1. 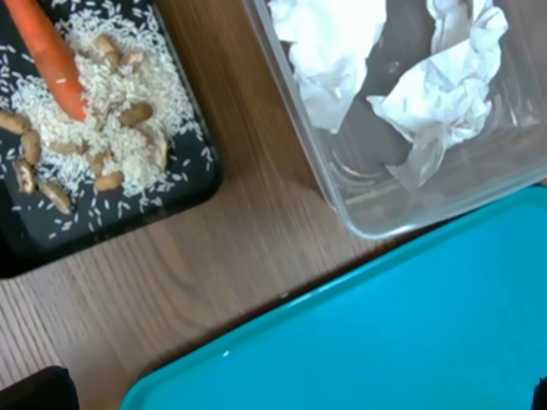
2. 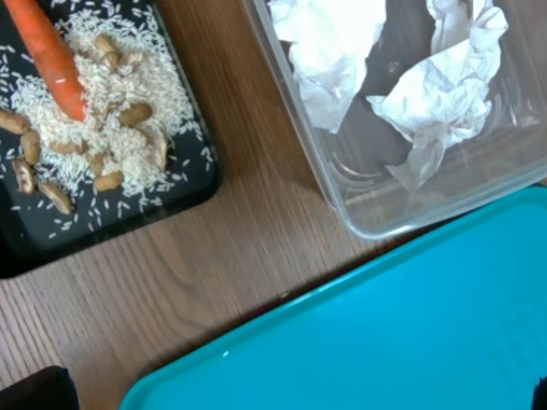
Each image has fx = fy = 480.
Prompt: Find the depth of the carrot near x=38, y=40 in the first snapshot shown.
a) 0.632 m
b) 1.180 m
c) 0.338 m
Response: c

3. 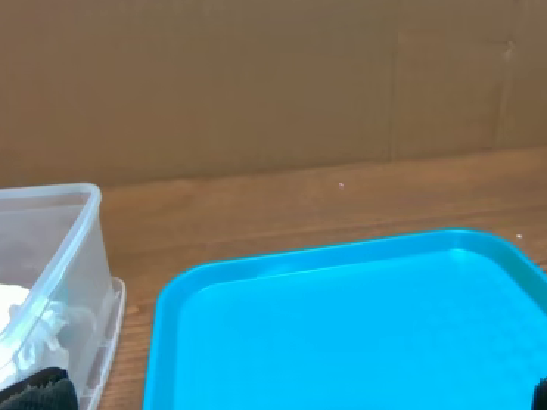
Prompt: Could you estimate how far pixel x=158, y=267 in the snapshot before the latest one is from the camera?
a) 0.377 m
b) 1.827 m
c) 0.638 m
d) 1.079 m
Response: a

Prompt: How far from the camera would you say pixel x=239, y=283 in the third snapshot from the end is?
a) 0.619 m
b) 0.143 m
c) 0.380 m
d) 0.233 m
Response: c

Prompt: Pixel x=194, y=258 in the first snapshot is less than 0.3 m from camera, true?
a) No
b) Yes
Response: a

